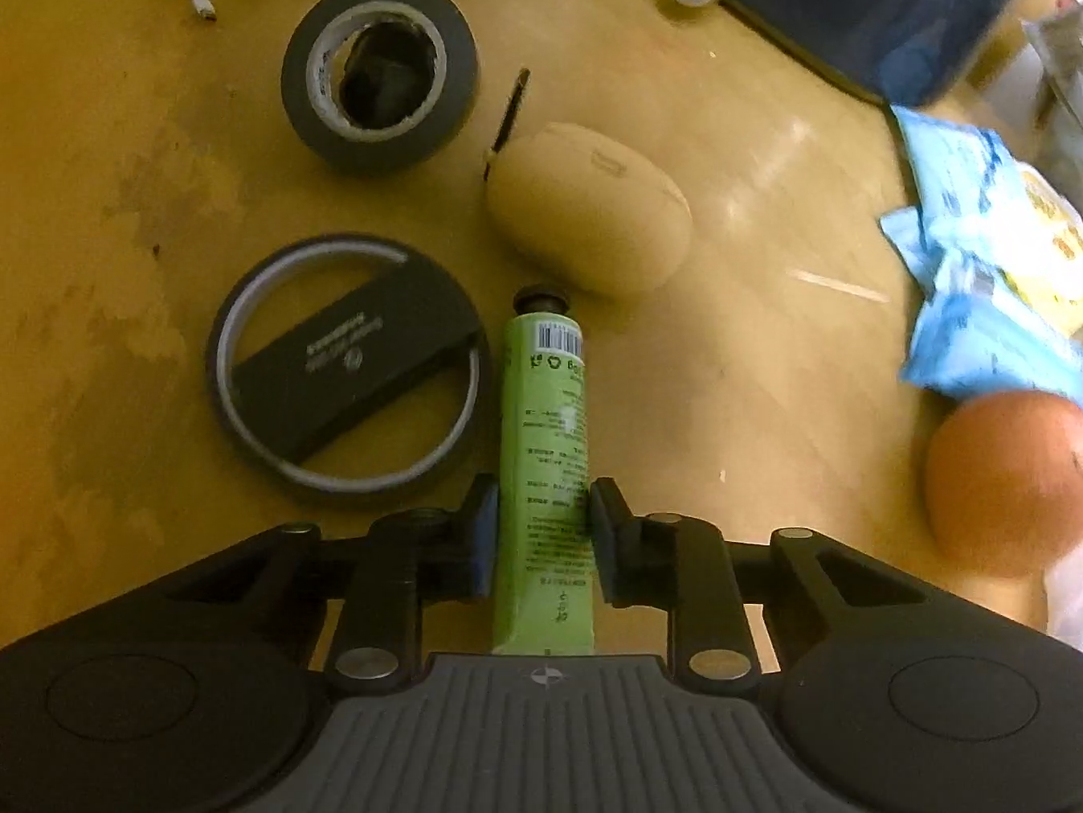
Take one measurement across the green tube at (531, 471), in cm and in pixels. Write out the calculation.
True size ≈ 2.1 cm
Opposite edges: (500, 471), (586, 471)
Size in the image = 586 - 500 = 86 px
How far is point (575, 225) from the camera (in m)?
0.184
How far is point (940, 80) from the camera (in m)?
0.302
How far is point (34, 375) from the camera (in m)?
0.152
